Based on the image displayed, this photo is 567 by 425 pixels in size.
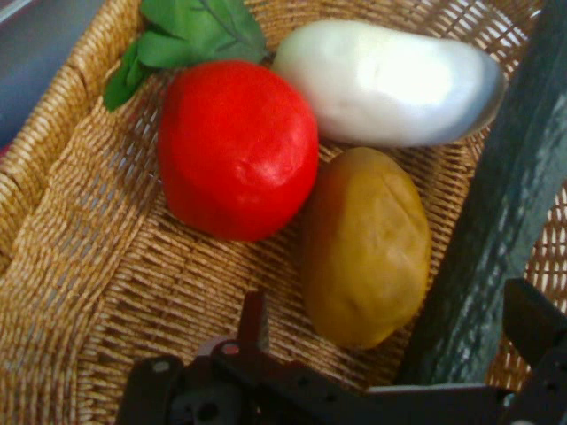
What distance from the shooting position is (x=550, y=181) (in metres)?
0.232

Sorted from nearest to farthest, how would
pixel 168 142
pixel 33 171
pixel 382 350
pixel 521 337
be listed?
pixel 521 337 → pixel 33 171 → pixel 168 142 → pixel 382 350

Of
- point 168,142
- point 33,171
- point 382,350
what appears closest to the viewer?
point 33,171

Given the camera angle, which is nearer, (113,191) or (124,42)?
(124,42)

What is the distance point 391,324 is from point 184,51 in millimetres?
143

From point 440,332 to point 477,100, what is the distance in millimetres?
112

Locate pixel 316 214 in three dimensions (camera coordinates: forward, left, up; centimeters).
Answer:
(23.5, -1.4, -0.1)

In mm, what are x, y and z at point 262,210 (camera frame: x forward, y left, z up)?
(213, 9, 1)

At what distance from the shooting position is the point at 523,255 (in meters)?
0.233

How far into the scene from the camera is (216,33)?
0.235 m

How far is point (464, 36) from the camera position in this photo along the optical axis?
0.300 m

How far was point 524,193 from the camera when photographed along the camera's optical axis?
23.1 centimetres

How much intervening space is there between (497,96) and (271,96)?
0.119 m

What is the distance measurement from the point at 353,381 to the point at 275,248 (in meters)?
0.074

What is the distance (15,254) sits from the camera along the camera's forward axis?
0.635 feet

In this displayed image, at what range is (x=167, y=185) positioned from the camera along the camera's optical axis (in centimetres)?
21.8

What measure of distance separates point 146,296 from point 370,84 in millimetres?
139

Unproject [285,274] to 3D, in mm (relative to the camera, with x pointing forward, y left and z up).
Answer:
(264, -1, -31)

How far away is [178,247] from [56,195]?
0.204ft

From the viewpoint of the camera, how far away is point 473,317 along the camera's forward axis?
0.227 metres

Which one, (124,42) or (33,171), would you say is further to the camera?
(124,42)

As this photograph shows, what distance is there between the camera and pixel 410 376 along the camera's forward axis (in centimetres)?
23.3

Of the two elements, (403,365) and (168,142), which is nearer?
(168,142)
